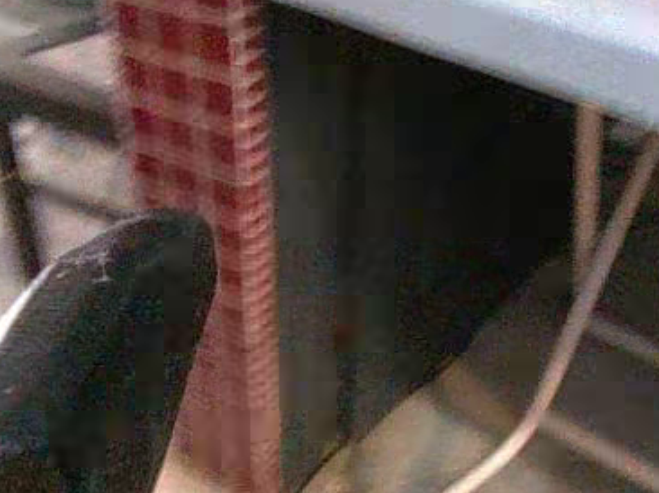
### Is the spot at (454, 51) more distant from the camera than 60 cm? Yes or no?
no

### Is the spot at (227, 134) more distant from the camera than 100 cm? Yes or no?
no

### Is the spot at (171, 200) more distant from the camera than 40 cm? Yes or no?
yes

### Is the spot at (220, 486) more distant from the camera than 61 cm? Yes or no?
yes

### Is the spot at (343, 385) more distant from the camera than 40 cm? Yes or no?
yes

